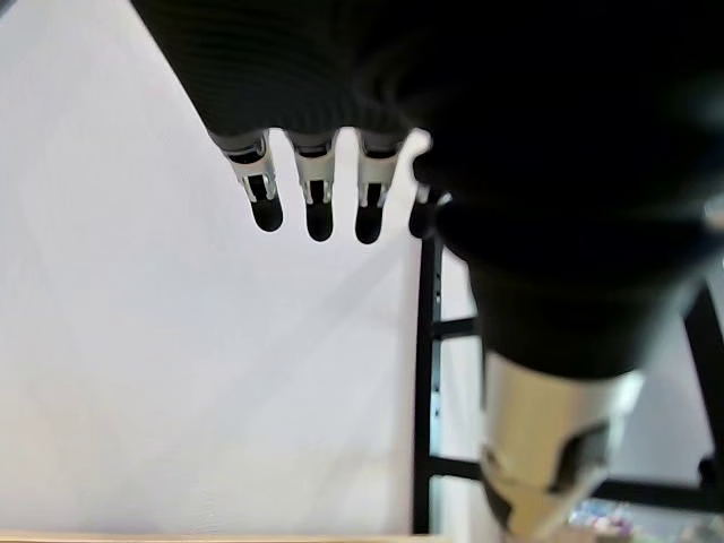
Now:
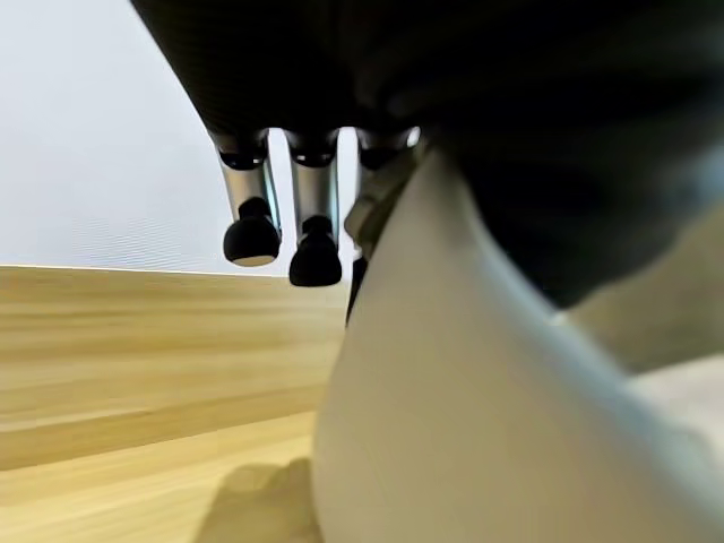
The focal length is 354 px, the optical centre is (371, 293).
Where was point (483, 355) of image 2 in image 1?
out of view
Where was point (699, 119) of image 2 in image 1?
on the gripper
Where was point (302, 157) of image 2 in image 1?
on the gripper
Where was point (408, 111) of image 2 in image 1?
on the gripper
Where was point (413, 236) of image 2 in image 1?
out of view
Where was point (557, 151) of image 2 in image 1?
on the gripper
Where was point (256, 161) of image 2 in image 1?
on the gripper
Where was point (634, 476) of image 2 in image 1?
out of view
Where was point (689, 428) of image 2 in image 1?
out of view
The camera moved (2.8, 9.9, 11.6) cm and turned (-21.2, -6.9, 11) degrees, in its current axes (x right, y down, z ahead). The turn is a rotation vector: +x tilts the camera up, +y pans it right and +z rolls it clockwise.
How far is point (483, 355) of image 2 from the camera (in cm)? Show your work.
In image 1: out of view, so can't triangulate
Depth ≈ 5.9 cm
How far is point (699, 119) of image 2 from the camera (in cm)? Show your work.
In image 1: it moves with the camera, so can't triangulate
Depth ≈ 3.9 cm
